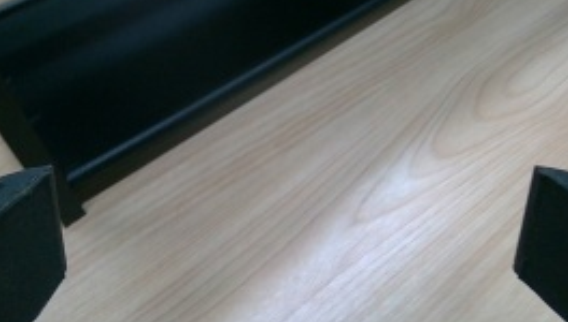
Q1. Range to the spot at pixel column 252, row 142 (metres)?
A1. About 0.248 metres.

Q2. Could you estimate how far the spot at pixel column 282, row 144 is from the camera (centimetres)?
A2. About 24.5 centimetres.

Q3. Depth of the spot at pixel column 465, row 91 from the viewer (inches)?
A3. About 10.5 inches.

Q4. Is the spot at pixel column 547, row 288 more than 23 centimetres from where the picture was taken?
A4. No.

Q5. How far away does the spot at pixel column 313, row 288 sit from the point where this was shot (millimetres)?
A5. About 182 millimetres.

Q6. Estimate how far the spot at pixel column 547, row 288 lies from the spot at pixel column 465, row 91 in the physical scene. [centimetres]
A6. About 19.3 centimetres.

